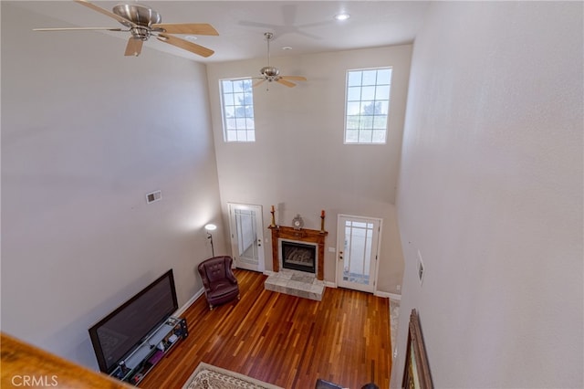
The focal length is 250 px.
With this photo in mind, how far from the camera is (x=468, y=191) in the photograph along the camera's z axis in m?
1.25

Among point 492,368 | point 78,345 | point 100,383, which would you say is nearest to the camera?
point 100,383

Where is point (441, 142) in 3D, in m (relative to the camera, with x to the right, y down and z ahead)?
(1.09, -0.38, 1.82)

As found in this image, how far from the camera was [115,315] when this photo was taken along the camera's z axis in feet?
12.4

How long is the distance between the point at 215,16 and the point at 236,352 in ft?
17.3

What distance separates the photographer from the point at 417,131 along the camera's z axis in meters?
2.92

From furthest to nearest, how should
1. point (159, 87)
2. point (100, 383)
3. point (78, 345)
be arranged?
point (159, 87), point (78, 345), point (100, 383)

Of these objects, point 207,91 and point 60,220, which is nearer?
point 60,220

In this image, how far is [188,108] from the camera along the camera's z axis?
17.3 feet

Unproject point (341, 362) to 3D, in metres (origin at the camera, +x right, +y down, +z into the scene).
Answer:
(0.85, 2.88, 4.28)

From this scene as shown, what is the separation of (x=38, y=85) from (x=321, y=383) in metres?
5.33

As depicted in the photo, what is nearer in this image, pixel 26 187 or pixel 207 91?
pixel 26 187

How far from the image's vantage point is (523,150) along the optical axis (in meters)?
0.81

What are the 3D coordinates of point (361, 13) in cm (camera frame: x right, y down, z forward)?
(87, -227, 312)

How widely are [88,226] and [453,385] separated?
14.3 feet

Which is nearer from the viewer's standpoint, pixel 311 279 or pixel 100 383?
pixel 100 383

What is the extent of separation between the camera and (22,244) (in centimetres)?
286

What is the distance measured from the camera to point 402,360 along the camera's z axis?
2.73 metres

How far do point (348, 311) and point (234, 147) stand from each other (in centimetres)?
456

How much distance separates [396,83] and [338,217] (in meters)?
2.95

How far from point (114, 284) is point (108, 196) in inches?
54.5

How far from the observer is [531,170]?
0.76 m

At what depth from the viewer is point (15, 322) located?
2852 millimetres
